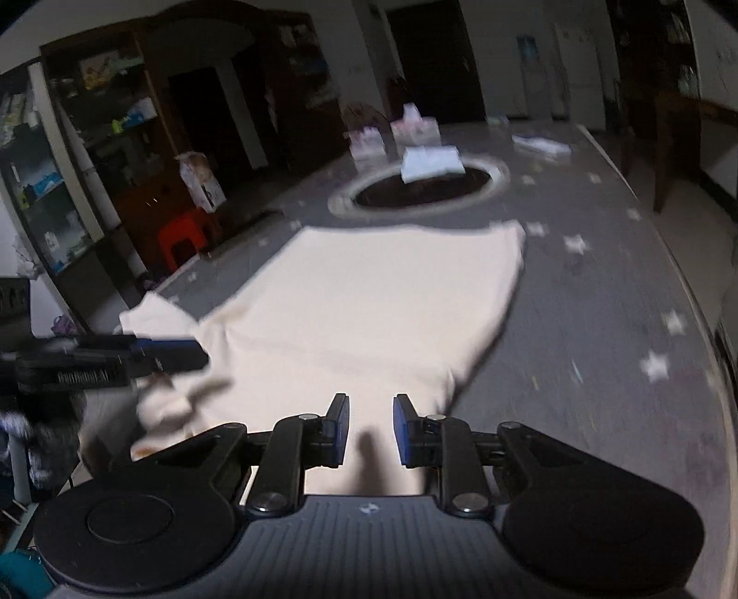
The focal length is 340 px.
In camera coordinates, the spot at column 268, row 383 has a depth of 247 millimeters.
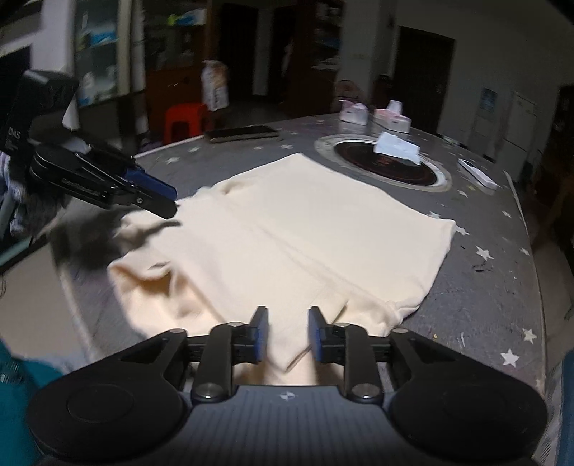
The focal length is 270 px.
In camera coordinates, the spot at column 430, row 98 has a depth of 3645 millimeters.
